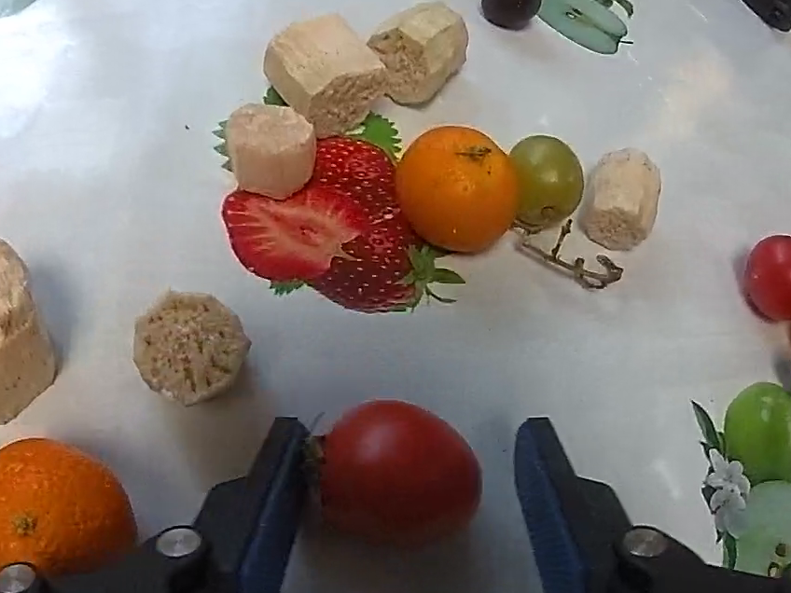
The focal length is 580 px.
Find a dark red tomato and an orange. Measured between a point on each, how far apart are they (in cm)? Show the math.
Dark red tomato: pixel (400, 479), depth ≈ 10.2 cm
Orange: pixel (457, 180), depth ≈ 14.5 cm
Difference in the image plane ≈ 6.4 cm
Depth difference = 14.5 - 10.2 = 4.3 cm
Total distance = √(difference in the image plane² + depth difference²) = √(6.4² + 4.3²) = 7.7 cm
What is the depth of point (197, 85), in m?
0.172
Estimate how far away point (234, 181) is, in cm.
15.7
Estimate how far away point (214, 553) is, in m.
0.075
